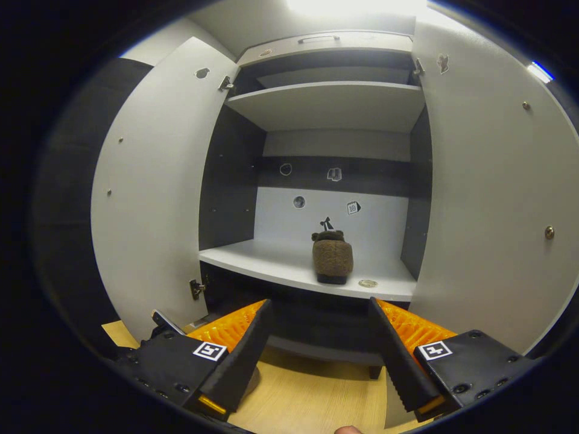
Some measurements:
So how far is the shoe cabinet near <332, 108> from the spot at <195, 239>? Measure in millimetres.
I get 506 millimetres.
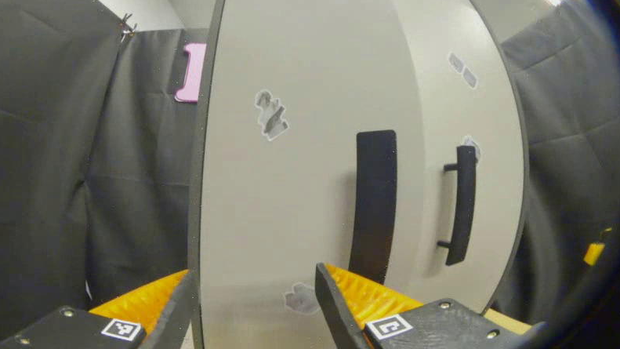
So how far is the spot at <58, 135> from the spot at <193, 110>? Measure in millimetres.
I get 616 millimetres.
